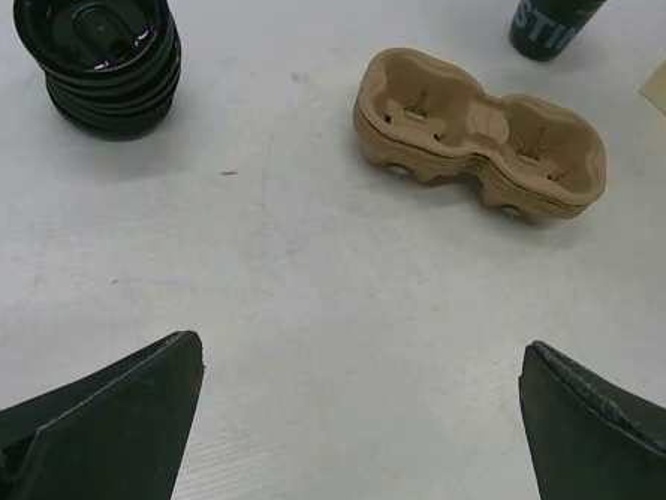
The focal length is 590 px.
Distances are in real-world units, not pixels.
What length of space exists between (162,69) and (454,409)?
1.010 ft

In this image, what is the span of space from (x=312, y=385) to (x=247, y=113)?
9.56 inches

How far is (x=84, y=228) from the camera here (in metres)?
0.425

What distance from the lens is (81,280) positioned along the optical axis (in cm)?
40.5

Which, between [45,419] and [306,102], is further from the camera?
[306,102]

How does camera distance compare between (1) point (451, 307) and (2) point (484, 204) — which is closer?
(1) point (451, 307)

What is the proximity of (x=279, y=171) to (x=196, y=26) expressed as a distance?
172mm

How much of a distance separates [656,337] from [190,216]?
400 mm

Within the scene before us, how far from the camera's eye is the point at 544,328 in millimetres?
465

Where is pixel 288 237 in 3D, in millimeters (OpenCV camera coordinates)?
(-34, -9, 457)

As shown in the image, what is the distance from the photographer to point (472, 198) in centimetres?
51.9

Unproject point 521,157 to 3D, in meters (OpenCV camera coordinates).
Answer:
(0.170, -0.083, 0.522)

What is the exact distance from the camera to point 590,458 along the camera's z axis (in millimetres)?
94

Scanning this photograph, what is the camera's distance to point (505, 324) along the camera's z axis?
459 mm

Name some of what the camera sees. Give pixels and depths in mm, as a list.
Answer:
- brown pulp carrier (479, 153): 461 mm

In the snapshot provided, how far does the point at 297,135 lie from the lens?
512 millimetres

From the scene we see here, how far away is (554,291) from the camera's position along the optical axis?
48.6 centimetres
